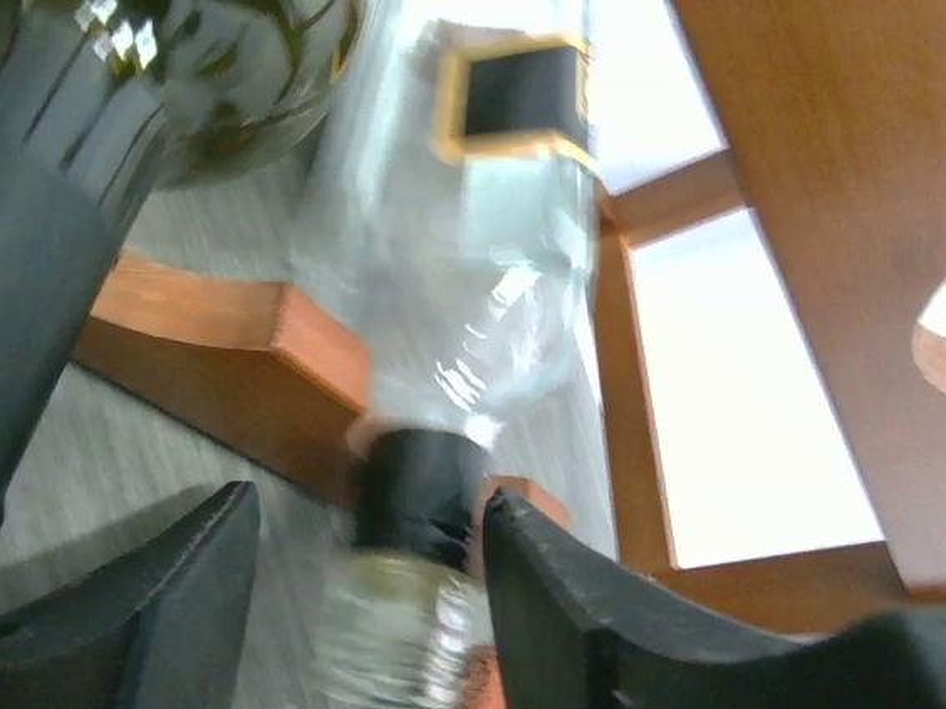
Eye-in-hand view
In the pointing direction, the distance still to close between the jaws and the wine bottle at (453, 188) is 6.3 cm.
Relative to the gripper, the wine bottle at (453, 188) is on the right.
